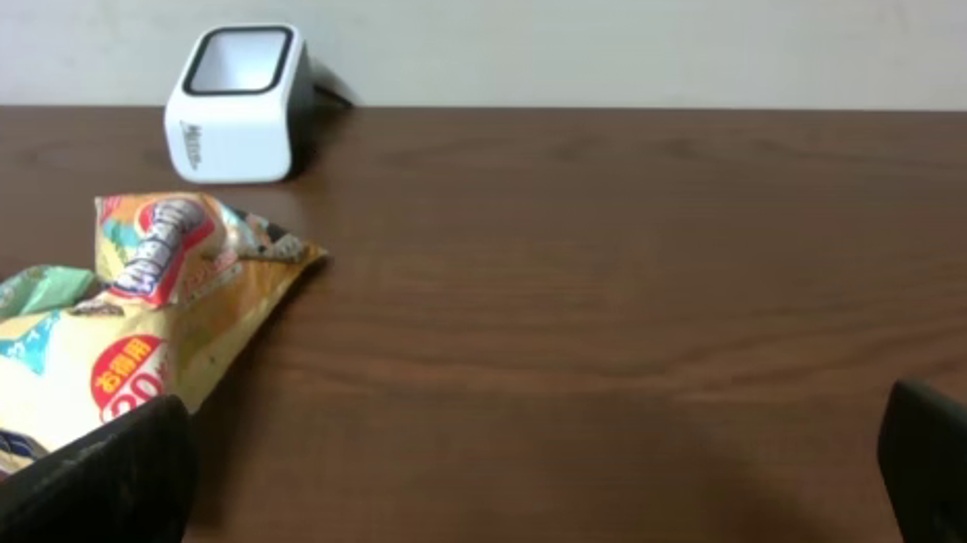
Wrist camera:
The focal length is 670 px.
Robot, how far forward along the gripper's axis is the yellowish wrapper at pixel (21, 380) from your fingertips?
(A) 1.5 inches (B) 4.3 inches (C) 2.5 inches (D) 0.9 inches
B
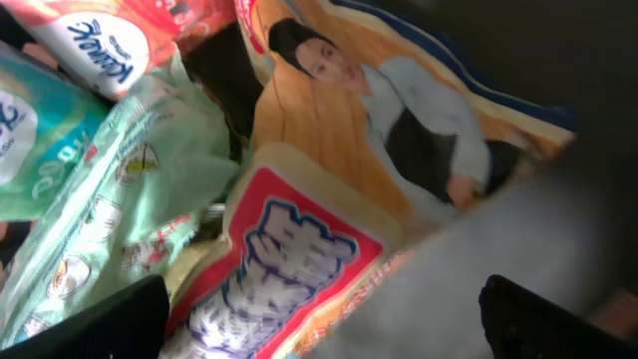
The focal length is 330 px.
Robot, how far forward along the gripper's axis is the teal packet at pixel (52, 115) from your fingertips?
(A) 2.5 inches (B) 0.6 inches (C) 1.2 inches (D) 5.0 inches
C
